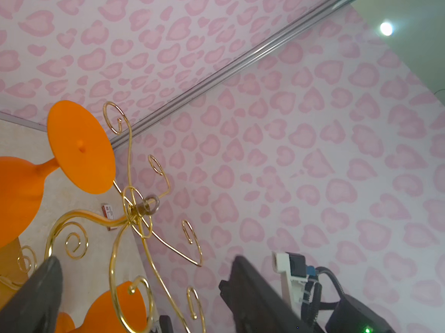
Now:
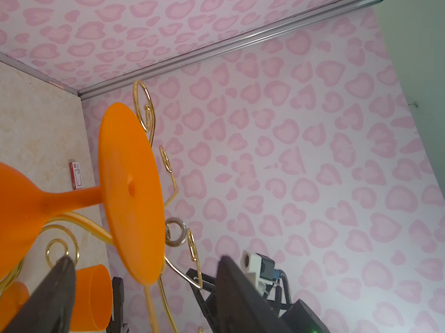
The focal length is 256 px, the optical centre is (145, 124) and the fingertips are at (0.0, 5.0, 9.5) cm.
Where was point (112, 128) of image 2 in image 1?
[58, 113]
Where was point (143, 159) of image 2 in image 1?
[93, 132]
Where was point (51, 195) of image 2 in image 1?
[39, 165]
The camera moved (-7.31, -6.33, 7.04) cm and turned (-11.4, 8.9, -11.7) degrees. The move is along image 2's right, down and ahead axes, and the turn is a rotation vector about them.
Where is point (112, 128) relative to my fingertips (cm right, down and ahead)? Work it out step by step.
In image 1: (58, 113)
Lens distortion: small
With the camera's turn undone = (58, 113) rotated by (11.4, -8.9, 11.7) degrees = (17, 34)
Parallax in x = 17 - 112 = -95 px
Pixels from centre = 17 - 145 = -128 px
Depth = (focal length * move right - pixels from centre * move ahead) / parallax = (256 * (-7.31) - (-128) * 7.04) / (-95) = (-1871.36 - (-901.12)) / (-95) = -970.24 / (-95) = 10.2 cm
Right of the camera = (x - centre x) * depth / focal length = (112 - 145) * 10.2 / 256 = -1.3 cm
Down from the camera = (y - centre y) * depth / focal length = (128 - 124) * 10.2 / 256 = 0.2 cm
From the fingertips = (right, down, depth) - fingertips = (-1.3, 0.2, 10.2) - (0.0, 5.0, 9.5) = (-1.3, -4.8, 0.7) cm
Between the fingers? no
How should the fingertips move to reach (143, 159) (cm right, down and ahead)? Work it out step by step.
In image 1: (93, 132)
Lens distortion: small
With the camera's turn undone = (93, 132) rotated by (11.4, -8.9, 11.7) degrees = (53, 64)
Parallax in y = 64 - 159 = -95 px
Pixels from centre = 64 - 124 = -60 px
Depth = (focal length * move down - pixels from centre * move ahead) / parallax = (256 * (-6.33) - (-60) * 7.04) / (-95) = (-1620.48 - (-422.4)) / (-95) = -1198.08 / (-95) = 12.6 cm
Right of the camera = (x - centre x) * depth / focal length = (143 - 145) * 12.6 / 256 = -0.1 cm
Down from the camera = (y - centre y) * depth / focal length = (159 - 124) * 12.6 / 256 = 1.7 cm
From the fingertips = (right, down, depth) - fingertips = (-0.1, 1.7, 12.6) - (0.0, 5.0, 9.5) = (-0.1, -3.3, 3.1) cm
Between the fingers? no
